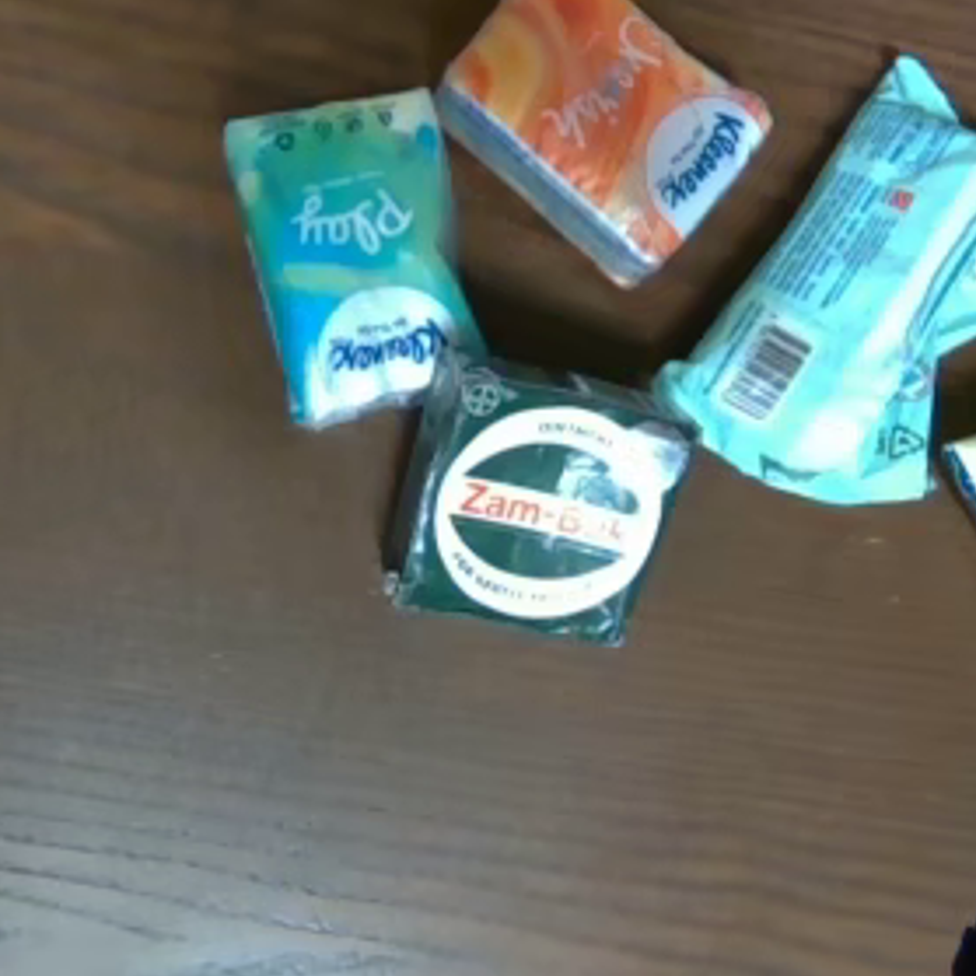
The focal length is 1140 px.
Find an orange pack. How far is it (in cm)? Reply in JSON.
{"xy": [617, 131], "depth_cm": 28.3}
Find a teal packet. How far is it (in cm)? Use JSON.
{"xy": [942, 232], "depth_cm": 29.0}
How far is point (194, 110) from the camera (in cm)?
30.2
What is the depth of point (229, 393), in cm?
30.4
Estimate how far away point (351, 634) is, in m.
0.31
